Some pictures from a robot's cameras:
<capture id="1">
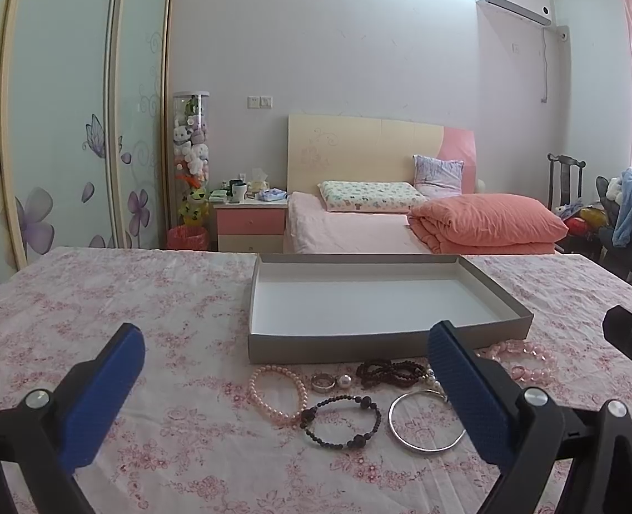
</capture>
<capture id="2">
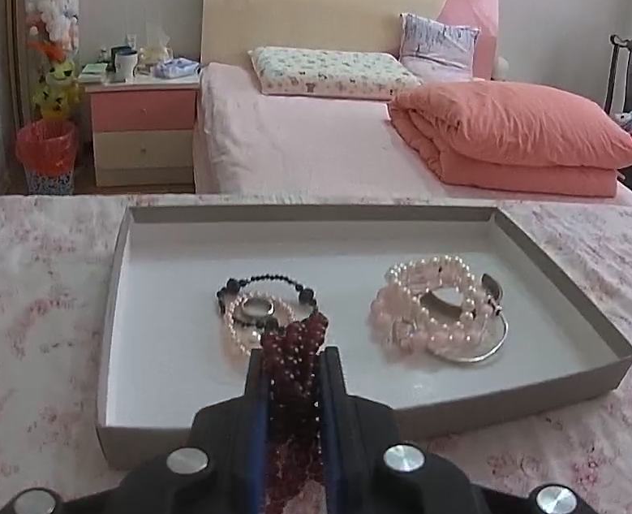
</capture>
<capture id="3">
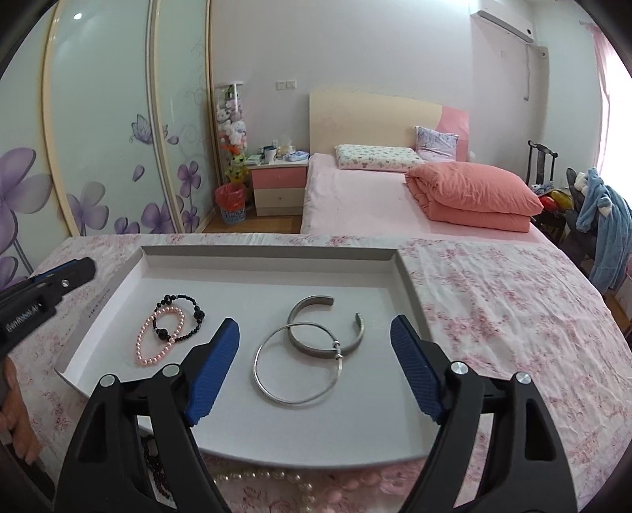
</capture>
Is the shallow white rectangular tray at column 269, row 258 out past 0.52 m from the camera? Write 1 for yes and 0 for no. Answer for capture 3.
0
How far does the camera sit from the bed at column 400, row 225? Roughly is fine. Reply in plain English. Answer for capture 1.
I'd estimate 1.8 m.
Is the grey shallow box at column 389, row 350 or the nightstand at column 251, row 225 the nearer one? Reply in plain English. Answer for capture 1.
The grey shallow box sits closer.
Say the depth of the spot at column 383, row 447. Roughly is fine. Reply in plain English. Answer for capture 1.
0.2 m or so.
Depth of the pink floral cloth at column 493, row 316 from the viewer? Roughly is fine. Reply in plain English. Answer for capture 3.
The pink floral cloth at column 493, row 316 sits about 0.2 m away.
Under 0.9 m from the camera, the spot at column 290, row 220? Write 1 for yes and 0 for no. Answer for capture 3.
0
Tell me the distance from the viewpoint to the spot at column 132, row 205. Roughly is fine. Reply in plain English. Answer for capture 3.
1.0 m from the camera.
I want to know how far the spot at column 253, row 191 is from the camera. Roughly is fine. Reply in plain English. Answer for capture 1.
Depth: 2.2 m.
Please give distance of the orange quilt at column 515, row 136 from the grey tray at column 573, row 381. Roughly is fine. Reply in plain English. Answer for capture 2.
Somewhere around 1.1 m.
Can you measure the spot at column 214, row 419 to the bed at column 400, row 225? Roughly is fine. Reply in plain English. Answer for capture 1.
Somewhere around 1.7 m.
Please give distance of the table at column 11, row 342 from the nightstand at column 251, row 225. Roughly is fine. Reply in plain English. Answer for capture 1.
Somewhere around 1.9 m.
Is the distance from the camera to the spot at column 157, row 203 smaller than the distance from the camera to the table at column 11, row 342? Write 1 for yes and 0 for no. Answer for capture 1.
0
